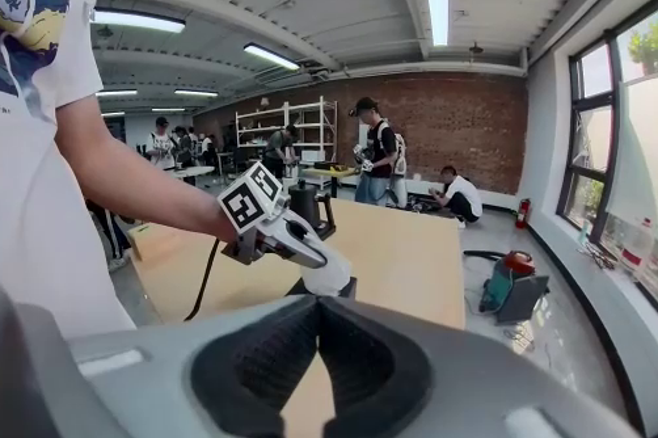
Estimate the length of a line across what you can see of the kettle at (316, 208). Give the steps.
Physical size ≈ 20.4 cm
Edge pixels: (295, 187), (334, 226)
Apparent size = √((334 − 295)² + (226 − 187)²) = 55 px
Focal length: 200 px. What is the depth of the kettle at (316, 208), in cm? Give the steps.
Depth = focal length × physical size ÷ apparent size = 200 × 20.4 ÷ 55 = 74.2 cm
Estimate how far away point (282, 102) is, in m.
4.932
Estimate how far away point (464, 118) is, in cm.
298.9
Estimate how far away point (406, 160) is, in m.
3.748
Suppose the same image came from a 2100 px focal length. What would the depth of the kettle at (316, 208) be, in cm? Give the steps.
Depth = focal length × physical size ÷ apparent size = 2100 × 20.4 ÷ 55 = 778.9 cm
